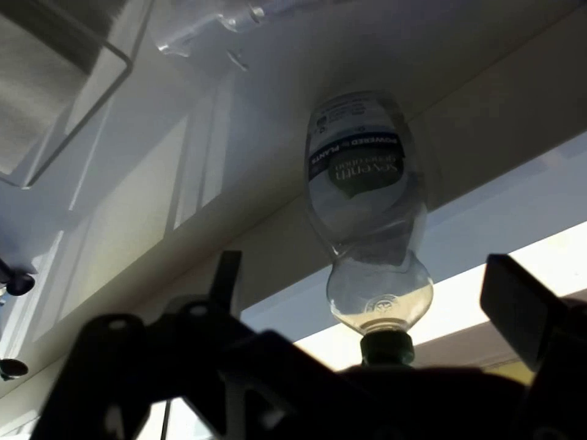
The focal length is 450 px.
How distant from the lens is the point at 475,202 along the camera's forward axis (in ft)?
1.088

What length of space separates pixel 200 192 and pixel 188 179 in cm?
2.0

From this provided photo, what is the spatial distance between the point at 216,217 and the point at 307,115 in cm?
17.7

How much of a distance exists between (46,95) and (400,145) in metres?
0.241

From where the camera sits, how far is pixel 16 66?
154 mm

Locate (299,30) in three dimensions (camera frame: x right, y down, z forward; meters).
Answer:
(0.004, -0.141, 0.334)

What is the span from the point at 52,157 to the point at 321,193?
0.592 ft

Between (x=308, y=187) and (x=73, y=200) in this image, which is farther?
(x=73, y=200)

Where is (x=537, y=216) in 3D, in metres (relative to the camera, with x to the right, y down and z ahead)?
(0.185, -0.002, 0.348)

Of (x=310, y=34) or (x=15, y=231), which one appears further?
(x=15, y=231)

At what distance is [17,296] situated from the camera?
1.968ft

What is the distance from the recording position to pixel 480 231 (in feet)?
1.193

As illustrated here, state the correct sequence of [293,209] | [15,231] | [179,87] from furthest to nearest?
[15,231] > [293,209] > [179,87]

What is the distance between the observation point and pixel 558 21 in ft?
1.080

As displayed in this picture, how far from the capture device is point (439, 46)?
1.131 feet

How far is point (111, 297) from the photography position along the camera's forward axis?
667 millimetres

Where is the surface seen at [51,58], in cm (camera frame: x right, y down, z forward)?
(-8.3, -5.6, 15.2)

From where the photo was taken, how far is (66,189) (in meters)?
0.475

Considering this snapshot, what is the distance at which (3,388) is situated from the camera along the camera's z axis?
100.3 cm

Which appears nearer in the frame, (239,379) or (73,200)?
(239,379)

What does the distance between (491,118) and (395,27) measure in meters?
0.098

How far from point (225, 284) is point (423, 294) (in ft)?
0.577

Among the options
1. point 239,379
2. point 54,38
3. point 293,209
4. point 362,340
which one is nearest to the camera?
point 239,379
